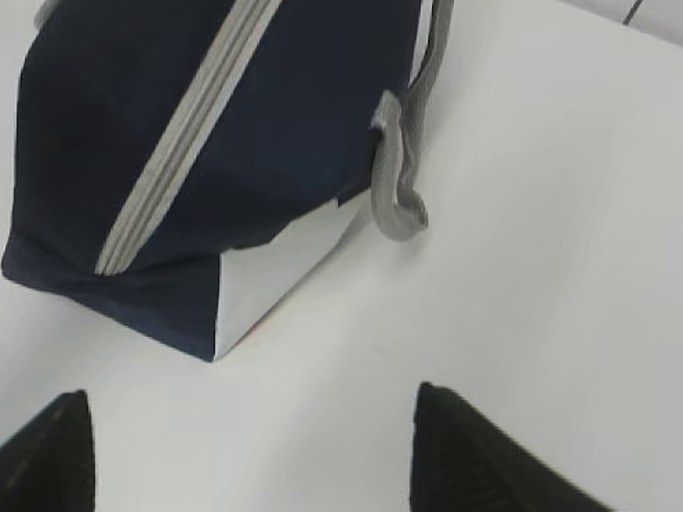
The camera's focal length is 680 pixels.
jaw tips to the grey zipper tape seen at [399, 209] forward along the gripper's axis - 0.22 m
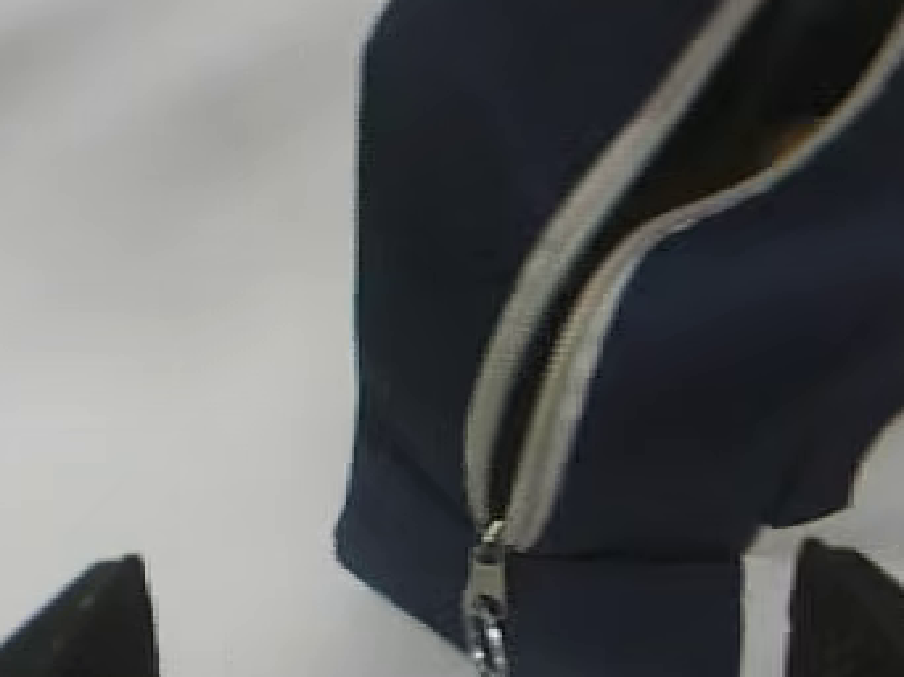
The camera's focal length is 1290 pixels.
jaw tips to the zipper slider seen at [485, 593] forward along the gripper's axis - 0.16 m
